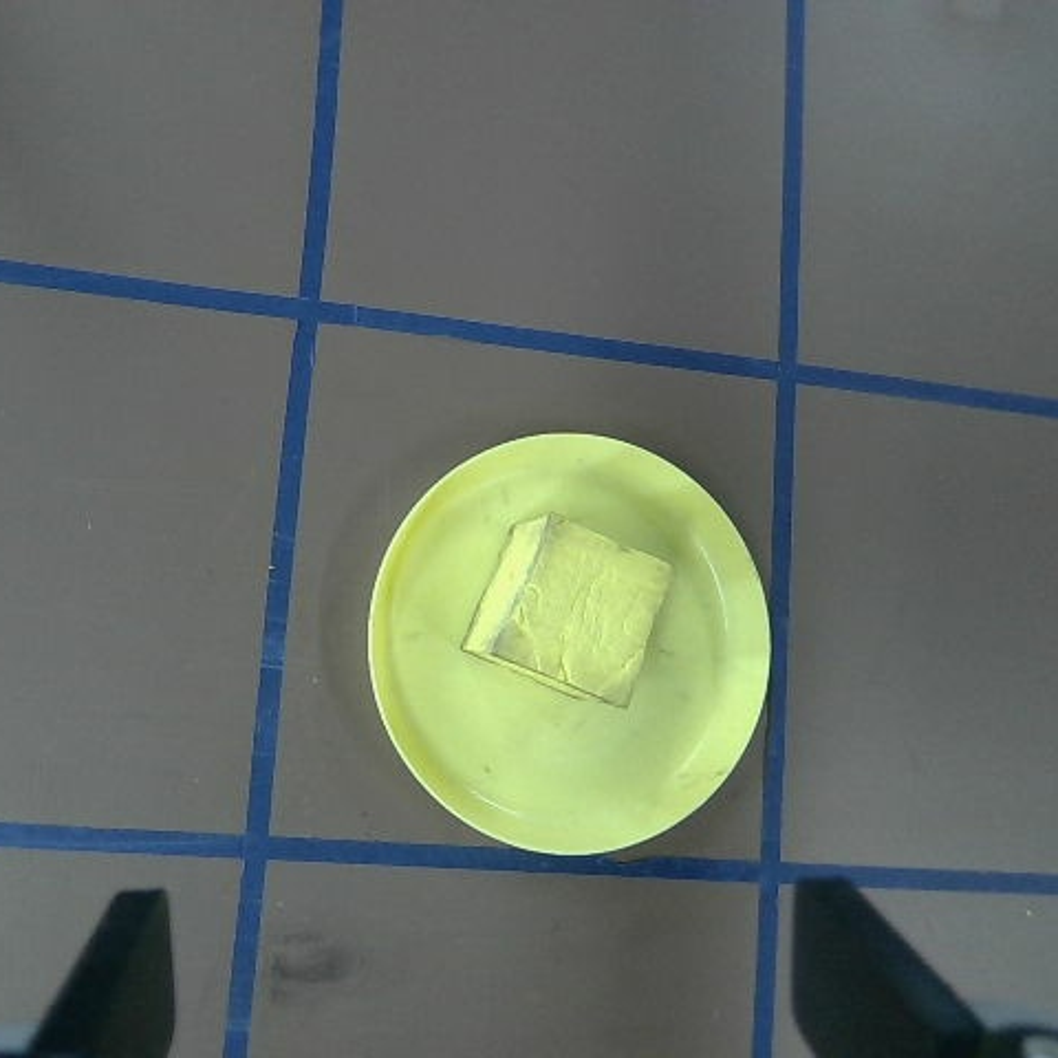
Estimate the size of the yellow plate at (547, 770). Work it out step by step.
Actual span ≈ 18.4 cm
Opposite edges: (568, 435), (568, 854)
Span in pixels = 854 - 435 = 419 px
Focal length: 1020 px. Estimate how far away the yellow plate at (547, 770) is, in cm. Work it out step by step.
Distance = focal length · actual span / span in pixels = 1020 · 18.4 / 419 = 44.8 cm
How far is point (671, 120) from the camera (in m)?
0.50
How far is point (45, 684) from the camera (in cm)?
42.6
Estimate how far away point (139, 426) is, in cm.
44.3
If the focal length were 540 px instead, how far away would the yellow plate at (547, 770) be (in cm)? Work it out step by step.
Distance = focal length · actual span / span in pixels = 540 · 18.4 / 419 = 23.7 cm
